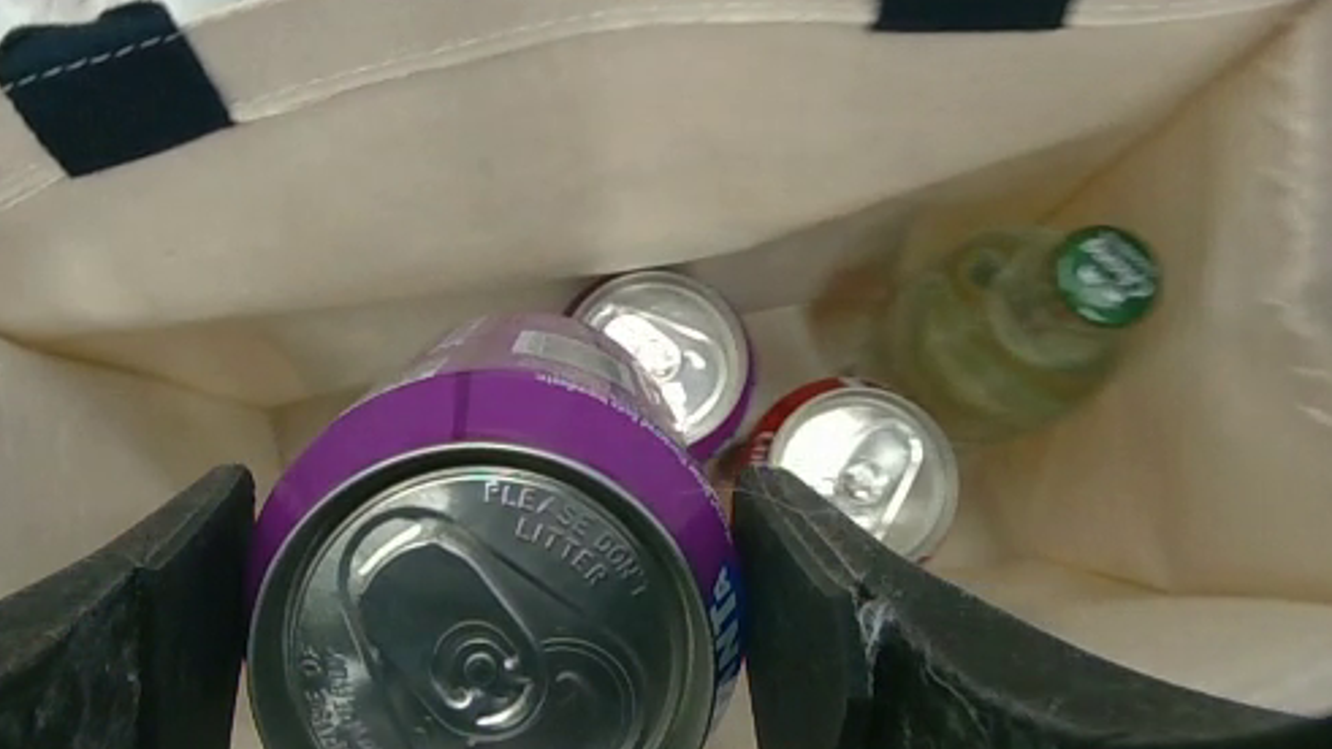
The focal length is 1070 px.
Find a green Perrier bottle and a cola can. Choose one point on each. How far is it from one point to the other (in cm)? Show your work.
Green Perrier bottle: at (999, 337), depth: about 29.8 cm
Cola can: at (845, 432), depth: about 31.1 cm
Offset in the image plane: about 4.9 cm
Depth offset = 31.1 - 29.8 = 1.3 cm
Distance = sqrt(offset in the image plane^2 + depth offset^2) = sqrt(4.9^2 + 1.3^2) = 5.1 cm
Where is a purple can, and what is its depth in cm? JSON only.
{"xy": [500, 620], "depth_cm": 11.6}
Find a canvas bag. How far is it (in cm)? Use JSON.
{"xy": [470, 131], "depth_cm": 25.3}
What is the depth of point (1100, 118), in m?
0.25
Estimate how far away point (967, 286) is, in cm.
31.2
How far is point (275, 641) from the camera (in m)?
0.12
